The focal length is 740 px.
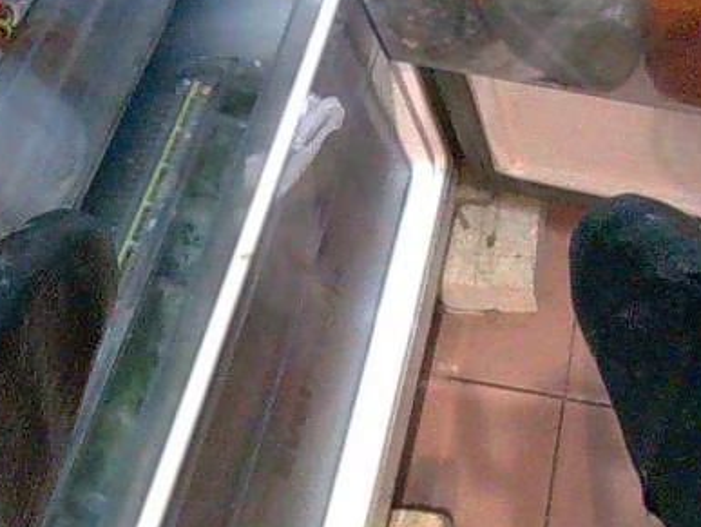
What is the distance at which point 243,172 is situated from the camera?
456mm

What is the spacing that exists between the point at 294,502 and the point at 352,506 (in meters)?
0.08

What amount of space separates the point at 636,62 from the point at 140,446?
312 mm

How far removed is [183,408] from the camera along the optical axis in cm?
39.2

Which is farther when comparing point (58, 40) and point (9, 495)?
point (58, 40)

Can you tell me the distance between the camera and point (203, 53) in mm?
513

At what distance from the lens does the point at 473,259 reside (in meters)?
0.75

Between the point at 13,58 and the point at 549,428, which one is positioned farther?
the point at 549,428

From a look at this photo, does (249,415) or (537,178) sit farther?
(537,178)

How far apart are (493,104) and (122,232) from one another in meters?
0.33

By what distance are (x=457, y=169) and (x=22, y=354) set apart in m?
0.69

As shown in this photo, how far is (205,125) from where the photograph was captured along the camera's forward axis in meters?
0.49

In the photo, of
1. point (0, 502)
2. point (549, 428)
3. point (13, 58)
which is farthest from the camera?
point (549, 428)

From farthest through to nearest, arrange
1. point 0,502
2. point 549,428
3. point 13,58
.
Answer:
point 549,428 > point 13,58 > point 0,502

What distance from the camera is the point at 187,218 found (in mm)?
460

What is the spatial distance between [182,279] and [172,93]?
0.15 meters

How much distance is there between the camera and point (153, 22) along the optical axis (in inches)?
20.22

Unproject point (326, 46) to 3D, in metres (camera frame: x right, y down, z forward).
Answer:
(-0.016, -0.144, 0.477)

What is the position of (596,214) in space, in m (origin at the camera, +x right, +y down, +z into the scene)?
(0.031, -0.006, 0.096)

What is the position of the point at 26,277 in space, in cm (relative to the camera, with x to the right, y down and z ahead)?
(-3.3, 0.1, 7.2)

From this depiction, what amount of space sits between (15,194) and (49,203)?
0.03 m

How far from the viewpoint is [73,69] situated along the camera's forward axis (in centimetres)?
44.3

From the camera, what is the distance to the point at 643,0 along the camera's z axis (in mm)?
299
